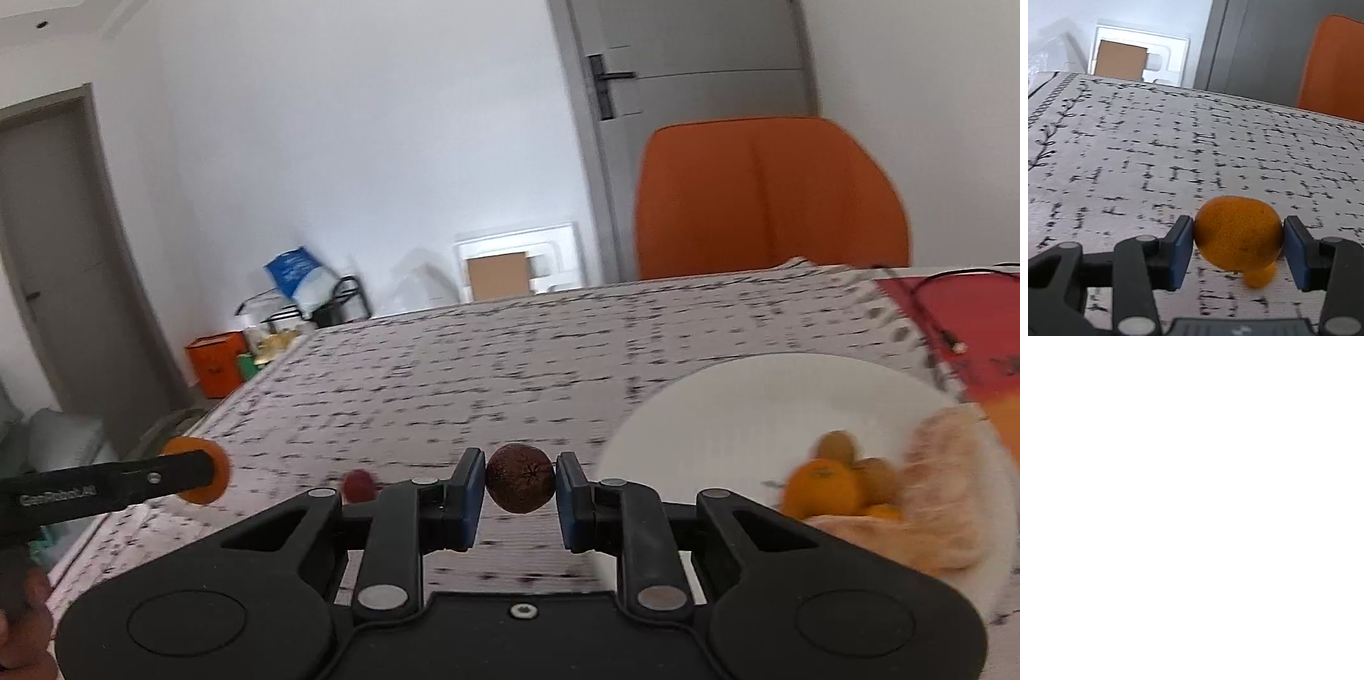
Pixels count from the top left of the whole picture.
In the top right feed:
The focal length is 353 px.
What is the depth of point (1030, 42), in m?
1.55
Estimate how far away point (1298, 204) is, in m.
0.32
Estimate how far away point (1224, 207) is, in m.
0.14
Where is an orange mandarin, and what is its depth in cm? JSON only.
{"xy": [1237, 237], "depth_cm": 13.0}
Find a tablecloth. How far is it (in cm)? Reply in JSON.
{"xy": [1131, 155], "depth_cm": 33.0}
